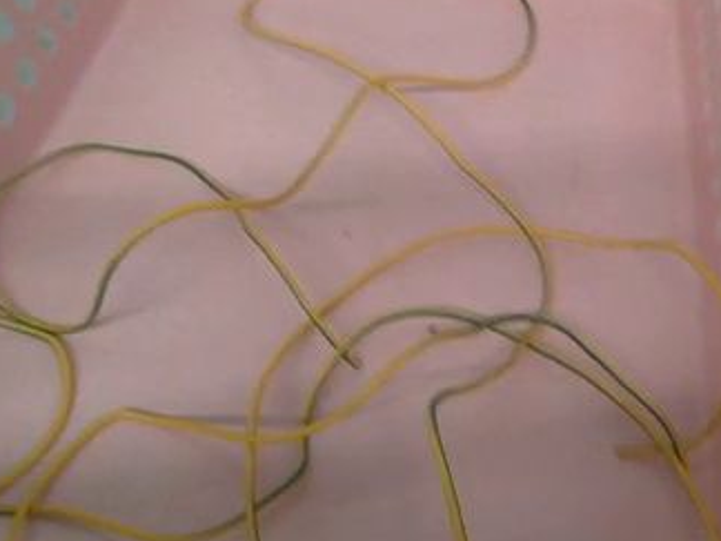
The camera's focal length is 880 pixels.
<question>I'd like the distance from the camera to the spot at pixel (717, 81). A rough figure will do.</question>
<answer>approx. 23cm</answer>
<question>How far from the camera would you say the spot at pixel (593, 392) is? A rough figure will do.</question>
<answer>approx. 21cm</answer>
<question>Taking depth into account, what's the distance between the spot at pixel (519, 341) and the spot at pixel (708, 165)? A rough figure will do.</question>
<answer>approx. 7cm</answer>
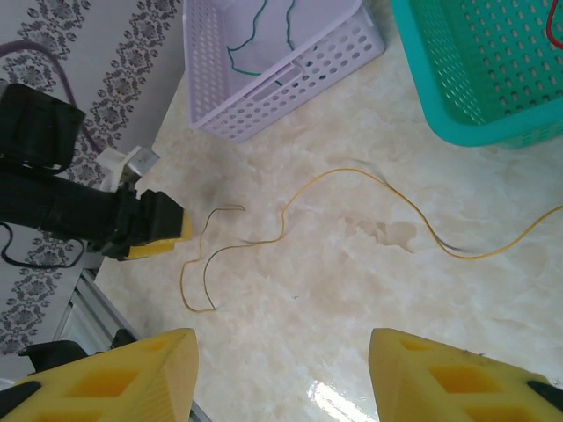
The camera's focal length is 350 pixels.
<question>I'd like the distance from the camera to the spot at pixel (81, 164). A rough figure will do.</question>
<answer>approx. 64cm</answer>
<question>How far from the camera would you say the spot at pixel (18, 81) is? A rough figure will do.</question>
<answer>approx. 55cm</answer>
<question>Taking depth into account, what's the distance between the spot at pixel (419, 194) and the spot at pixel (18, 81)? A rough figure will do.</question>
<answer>approx. 62cm</answer>
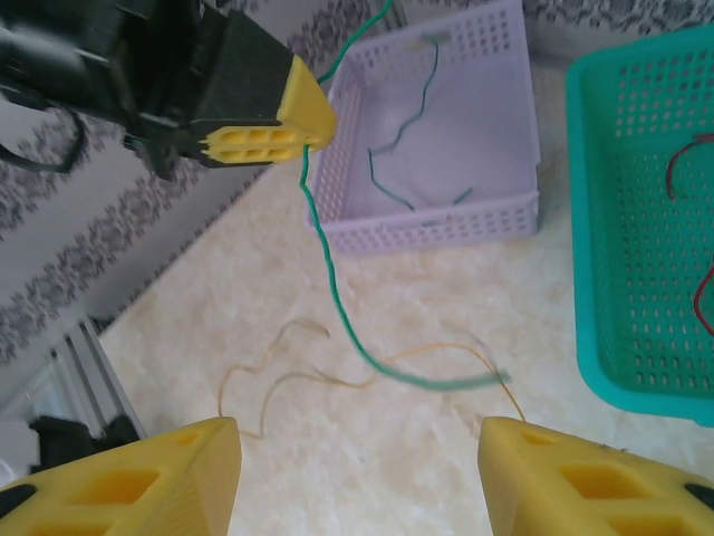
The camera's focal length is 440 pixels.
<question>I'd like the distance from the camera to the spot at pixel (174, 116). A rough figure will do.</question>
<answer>approx. 19cm</answer>
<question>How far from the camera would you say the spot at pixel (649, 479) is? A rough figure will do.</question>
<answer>approx. 6cm</answer>
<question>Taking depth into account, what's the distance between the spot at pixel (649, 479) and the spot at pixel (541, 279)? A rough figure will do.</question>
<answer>approx. 41cm</answer>
